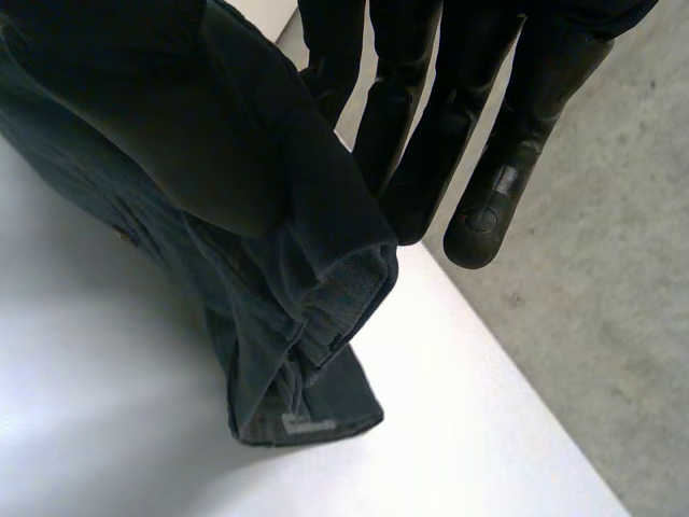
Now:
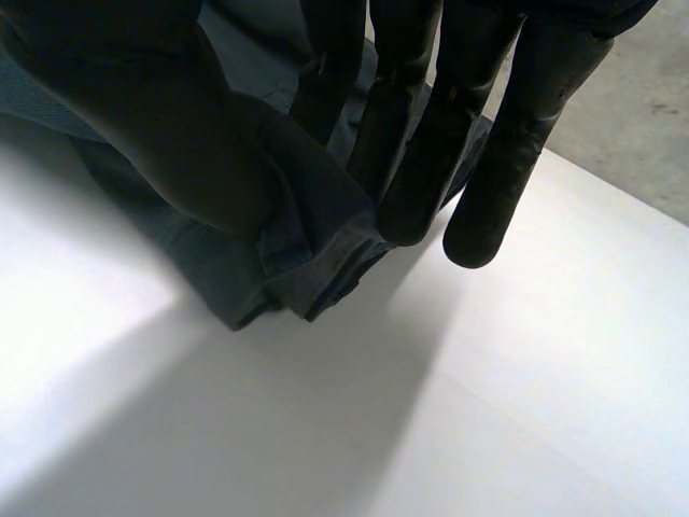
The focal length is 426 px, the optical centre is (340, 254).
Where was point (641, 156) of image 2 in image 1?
[594, 421]
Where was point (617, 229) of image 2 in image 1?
[549, 477]
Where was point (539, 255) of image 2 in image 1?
[473, 481]
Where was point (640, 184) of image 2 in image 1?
[587, 442]
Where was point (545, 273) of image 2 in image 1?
[470, 498]
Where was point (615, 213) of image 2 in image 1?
[555, 461]
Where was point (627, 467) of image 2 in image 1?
out of view
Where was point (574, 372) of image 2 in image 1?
out of view
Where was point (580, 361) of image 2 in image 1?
out of view
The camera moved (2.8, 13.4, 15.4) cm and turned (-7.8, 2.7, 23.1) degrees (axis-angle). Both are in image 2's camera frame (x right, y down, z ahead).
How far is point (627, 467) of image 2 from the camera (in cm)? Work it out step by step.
Match in image 1: out of view, so can't triangulate
Depth by eye ≈ 30.9 cm
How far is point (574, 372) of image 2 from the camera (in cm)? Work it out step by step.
Match in image 1: out of view, so can't triangulate
Depth by eye ≈ 35.0 cm
